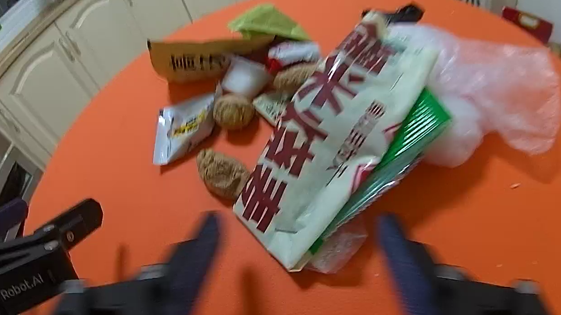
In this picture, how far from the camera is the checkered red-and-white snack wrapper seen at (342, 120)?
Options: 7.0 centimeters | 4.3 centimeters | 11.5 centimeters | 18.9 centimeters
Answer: 11.5 centimeters
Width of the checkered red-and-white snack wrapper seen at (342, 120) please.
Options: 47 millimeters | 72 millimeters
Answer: 47 millimeters
